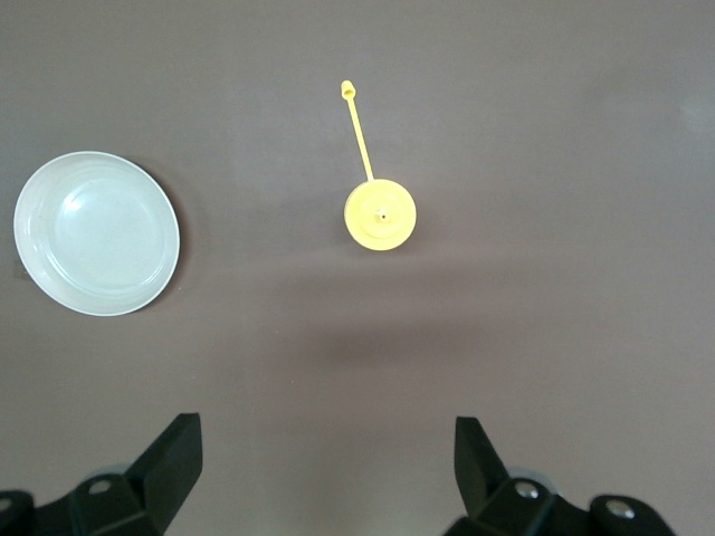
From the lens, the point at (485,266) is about 544 millimetres away.
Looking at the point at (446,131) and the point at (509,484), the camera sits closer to the point at (509,484).
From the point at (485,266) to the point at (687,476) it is 412 millimetres.
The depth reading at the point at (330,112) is 516 millimetres.
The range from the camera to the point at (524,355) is 562 millimetres.
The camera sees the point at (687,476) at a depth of 588 millimetres.
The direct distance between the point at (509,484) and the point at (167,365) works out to 545 millimetres.
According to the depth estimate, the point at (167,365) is 564 millimetres from the camera.
